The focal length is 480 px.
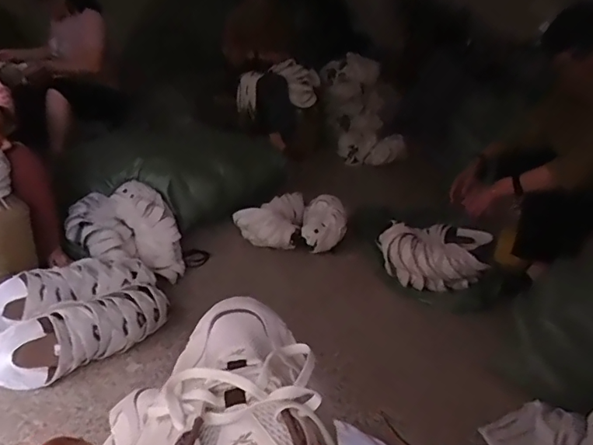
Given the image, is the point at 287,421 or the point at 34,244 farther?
the point at 34,244

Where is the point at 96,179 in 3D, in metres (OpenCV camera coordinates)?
(-0.806, -0.176, 1.927)

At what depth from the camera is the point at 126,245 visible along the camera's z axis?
5.337 ft

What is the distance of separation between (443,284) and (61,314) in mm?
1117

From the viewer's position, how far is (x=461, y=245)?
5.330 ft

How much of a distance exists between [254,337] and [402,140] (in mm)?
2393

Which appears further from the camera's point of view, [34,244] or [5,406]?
[34,244]

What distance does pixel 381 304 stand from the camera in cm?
155.5

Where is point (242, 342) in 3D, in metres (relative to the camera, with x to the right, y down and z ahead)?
(-0.046, 0.101, 0.401)

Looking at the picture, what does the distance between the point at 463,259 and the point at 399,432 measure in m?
0.69

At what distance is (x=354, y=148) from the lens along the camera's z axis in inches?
107.31

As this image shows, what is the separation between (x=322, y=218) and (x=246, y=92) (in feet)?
4.42

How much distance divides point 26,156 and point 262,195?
3.032ft

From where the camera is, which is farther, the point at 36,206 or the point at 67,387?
the point at 36,206

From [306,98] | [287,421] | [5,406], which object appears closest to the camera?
[287,421]

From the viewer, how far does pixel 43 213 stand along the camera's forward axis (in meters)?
1.50

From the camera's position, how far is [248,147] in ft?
6.77

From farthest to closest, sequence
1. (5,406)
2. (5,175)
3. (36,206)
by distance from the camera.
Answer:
(36,206), (5,175), (5,406)

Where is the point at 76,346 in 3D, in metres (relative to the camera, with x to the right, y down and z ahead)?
(-0.531, 0.300, 1.153)

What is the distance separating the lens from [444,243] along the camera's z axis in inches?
65.02

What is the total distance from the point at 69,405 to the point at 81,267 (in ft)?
1.45

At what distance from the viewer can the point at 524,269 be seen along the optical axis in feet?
4.99

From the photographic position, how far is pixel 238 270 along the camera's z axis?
171.6cm
